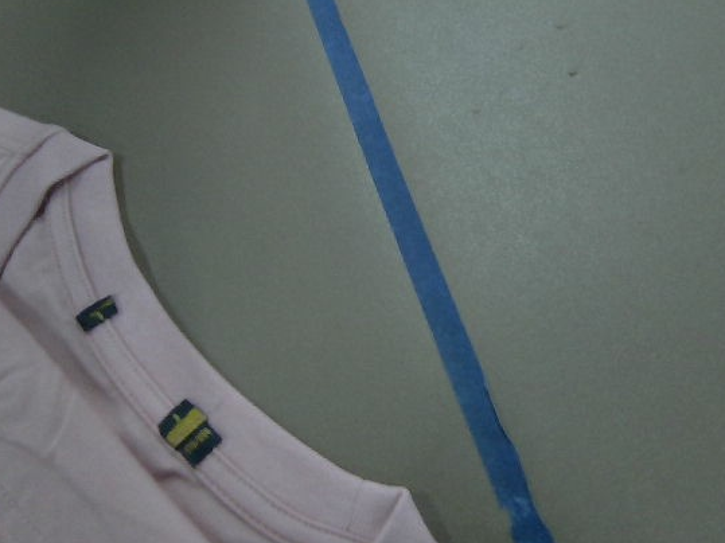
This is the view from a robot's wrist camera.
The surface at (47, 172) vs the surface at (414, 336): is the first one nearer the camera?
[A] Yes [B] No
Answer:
B
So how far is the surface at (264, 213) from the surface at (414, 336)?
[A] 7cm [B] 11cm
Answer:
A
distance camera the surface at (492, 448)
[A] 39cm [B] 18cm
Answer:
B
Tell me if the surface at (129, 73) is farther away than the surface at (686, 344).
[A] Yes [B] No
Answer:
A
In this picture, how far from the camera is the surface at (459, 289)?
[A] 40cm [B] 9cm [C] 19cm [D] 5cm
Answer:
C
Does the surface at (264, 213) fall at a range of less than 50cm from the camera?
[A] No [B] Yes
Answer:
B
